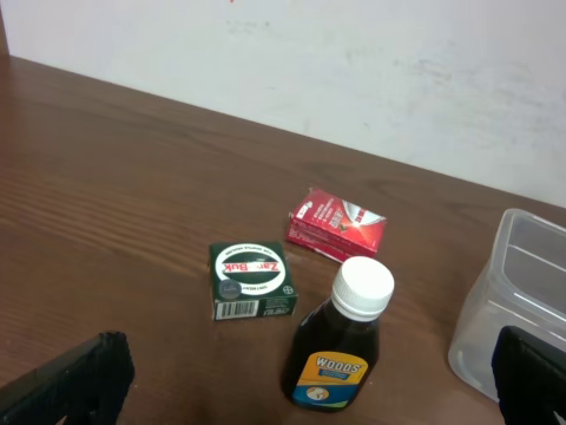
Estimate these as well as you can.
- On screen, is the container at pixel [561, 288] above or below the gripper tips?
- above
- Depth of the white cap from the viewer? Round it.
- around 0.19 m
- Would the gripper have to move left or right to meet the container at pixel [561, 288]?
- right
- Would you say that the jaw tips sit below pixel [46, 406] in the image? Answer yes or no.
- no
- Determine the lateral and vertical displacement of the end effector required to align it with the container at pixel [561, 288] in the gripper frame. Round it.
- right: 0.21 m, down: 0.12 m
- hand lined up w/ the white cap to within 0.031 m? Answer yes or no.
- no
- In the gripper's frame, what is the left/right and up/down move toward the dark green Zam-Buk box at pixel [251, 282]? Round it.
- left: 0.04 m, down: 0.10 m
